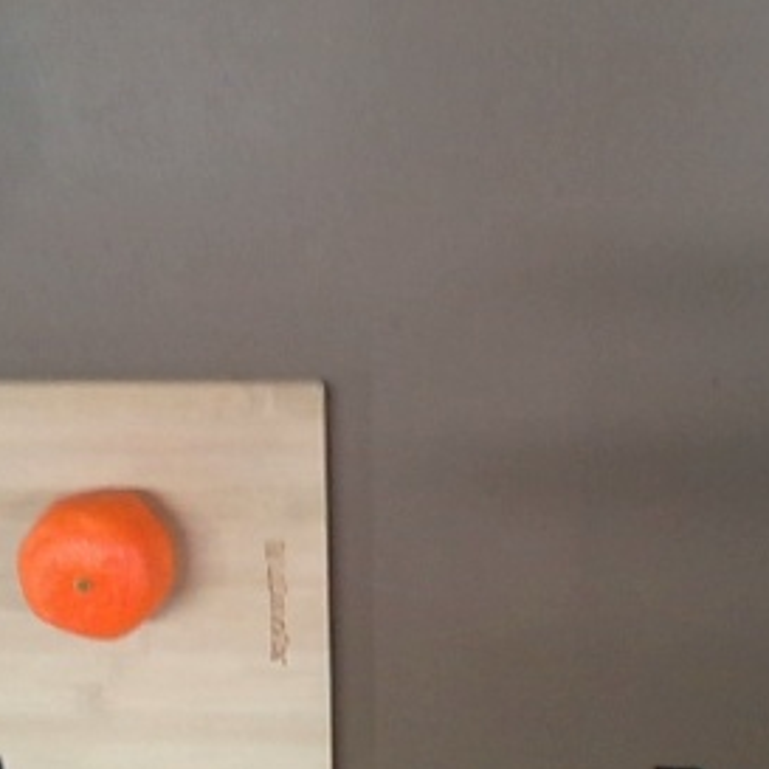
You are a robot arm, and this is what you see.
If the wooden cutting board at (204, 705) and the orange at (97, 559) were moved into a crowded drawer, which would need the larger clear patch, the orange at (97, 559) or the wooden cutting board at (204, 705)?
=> The wooden cutting board.
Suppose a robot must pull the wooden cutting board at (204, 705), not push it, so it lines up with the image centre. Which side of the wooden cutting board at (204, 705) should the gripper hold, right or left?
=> Right.
